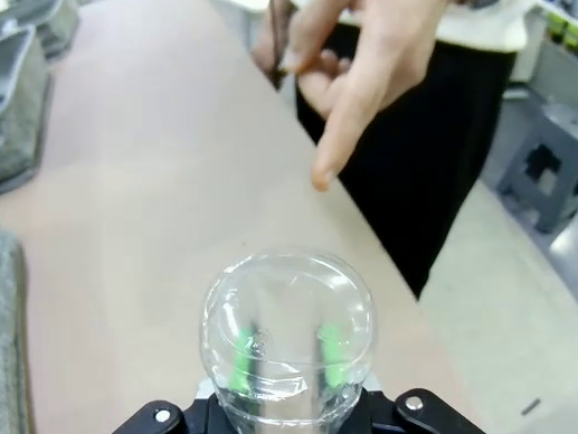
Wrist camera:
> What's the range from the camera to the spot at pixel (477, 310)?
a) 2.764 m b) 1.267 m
b
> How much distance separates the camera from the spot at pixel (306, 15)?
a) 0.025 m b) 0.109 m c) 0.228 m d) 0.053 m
c
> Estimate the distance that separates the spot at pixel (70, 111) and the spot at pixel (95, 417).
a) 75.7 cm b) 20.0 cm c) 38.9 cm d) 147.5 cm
c
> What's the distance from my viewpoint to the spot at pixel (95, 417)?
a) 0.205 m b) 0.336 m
a
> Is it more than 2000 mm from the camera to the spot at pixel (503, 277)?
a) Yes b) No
b
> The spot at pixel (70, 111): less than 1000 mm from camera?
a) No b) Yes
b
